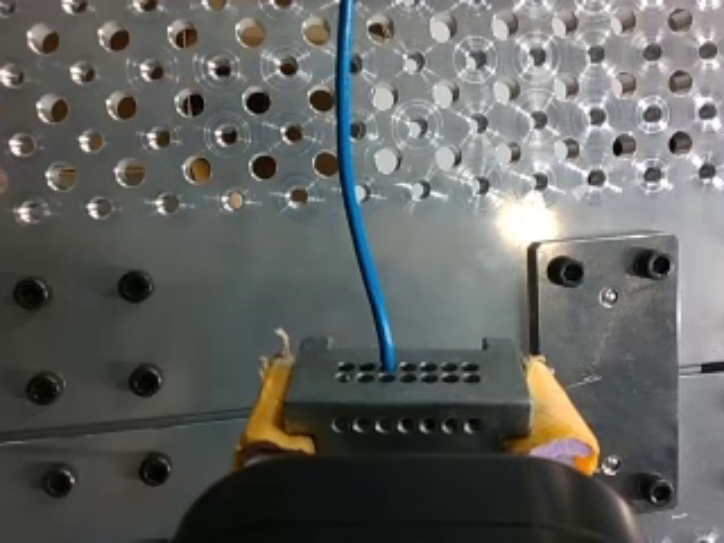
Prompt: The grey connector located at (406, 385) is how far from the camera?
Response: 107 mm

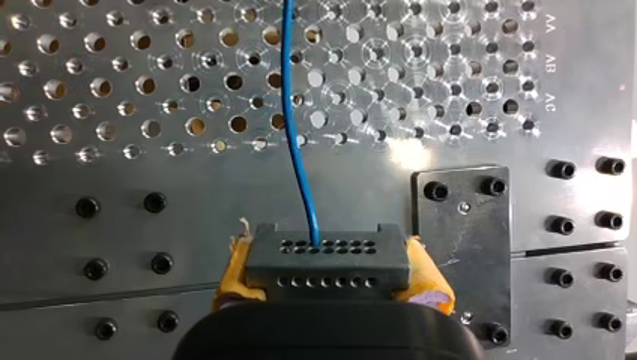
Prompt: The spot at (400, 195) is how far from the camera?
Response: 234 mm

